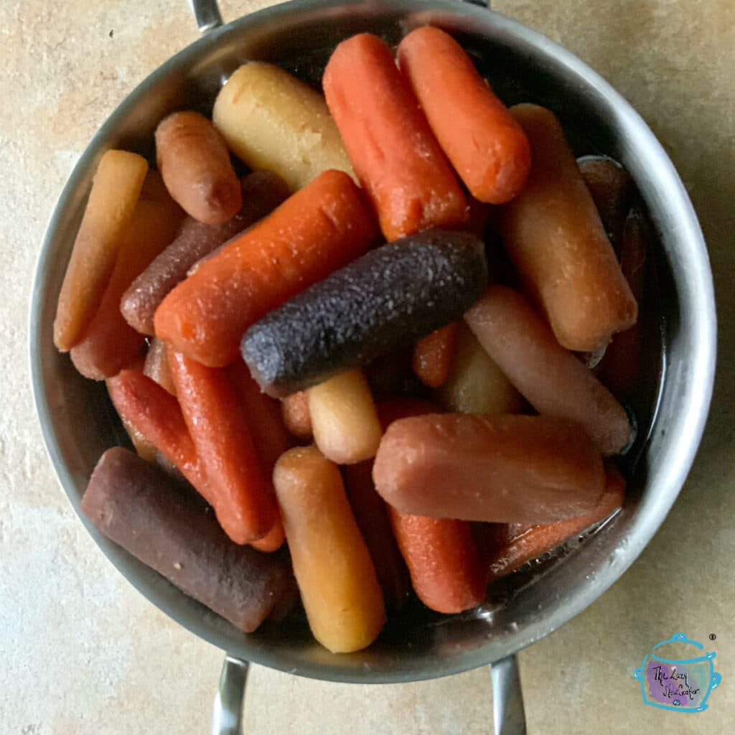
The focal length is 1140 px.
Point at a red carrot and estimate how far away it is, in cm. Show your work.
Pixel: (267, 268)
Opposite edges: (170, 343), (359, 195)
Apparent span = √((359 − 170)² + (343 − 195)²) = 240 px
Actual span ≈ 6.4 cm
Distance = focal length × actual span / apparent span = 1140 × 6.4 / 240 = 30.4 cm
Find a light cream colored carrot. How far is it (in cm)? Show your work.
Pixel: (97, 244)
Opposite edges: (62, 351), (128, 153)
Apparent span = √((128 − 62)² + (351 − 153)²) = 209 px
Actual span ≈ 6.0 cm
Distance = focal length × actual span / apparent span = 1140 × 6.0 / 209 = 32.7 cm
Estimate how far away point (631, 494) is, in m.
0.331
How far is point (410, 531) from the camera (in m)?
0.324
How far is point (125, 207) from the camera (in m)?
0.327
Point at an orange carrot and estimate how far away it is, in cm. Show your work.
Pixel: (565, 243)
Opposite edges: (523, 104), (593, 349)
Apparent span = √((593 − 523)² + (349 − 104)²) = 255 px
Actual span ≈ 6.8 cm
Distance = focal length × actual span / apparent span = 1140 × 6.8 / 255 = 30.4 cm
